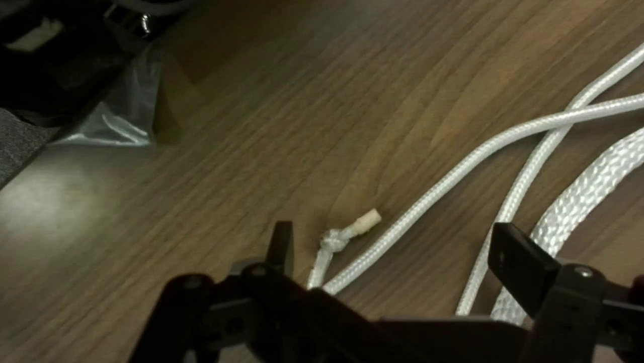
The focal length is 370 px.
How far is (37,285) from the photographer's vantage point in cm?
17.4

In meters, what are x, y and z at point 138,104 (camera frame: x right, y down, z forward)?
(-0.080, -0.034, 0.159)

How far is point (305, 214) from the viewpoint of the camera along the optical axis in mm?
173

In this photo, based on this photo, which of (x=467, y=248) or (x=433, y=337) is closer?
(x=433, y=337)

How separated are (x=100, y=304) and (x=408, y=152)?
0.531 feet

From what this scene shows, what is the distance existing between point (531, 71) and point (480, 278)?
98 mm

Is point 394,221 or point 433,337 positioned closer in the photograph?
point 433,337

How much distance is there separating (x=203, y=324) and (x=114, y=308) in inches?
4.29

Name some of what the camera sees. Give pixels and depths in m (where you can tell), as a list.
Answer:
- ropes [566,120]
- table [251,152]: 0.169 m

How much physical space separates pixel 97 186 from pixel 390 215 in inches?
5.33

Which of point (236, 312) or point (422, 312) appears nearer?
point (236, 312)

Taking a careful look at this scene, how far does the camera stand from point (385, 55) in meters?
0.166

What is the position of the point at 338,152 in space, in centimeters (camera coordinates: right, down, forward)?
(0.7, -1.4, 17.0)

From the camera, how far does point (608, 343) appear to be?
0.114 m

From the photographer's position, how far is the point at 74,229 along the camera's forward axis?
171 mm

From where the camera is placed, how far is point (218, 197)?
0.560 feet

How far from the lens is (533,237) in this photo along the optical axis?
0.172 m

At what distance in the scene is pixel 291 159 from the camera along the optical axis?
6.68 inches
